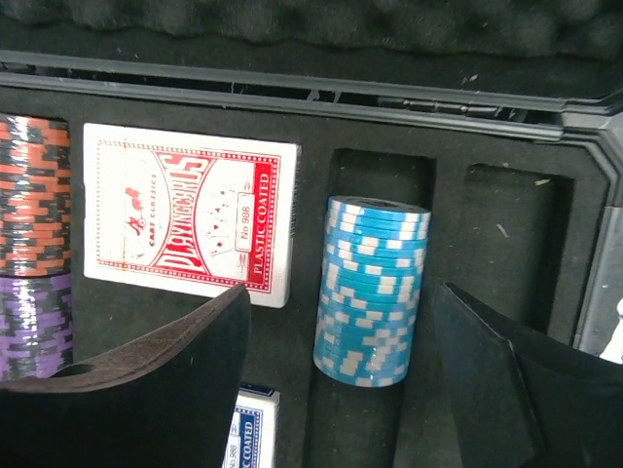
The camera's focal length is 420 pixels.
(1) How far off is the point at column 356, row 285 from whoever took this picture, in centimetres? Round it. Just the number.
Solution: 15
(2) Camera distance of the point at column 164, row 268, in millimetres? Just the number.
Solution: 181
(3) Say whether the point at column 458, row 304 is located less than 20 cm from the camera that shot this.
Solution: yes
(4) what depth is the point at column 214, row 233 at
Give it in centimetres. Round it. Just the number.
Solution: 17
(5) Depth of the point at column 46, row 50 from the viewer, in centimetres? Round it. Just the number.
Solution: 19
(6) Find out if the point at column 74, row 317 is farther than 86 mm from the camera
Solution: yes
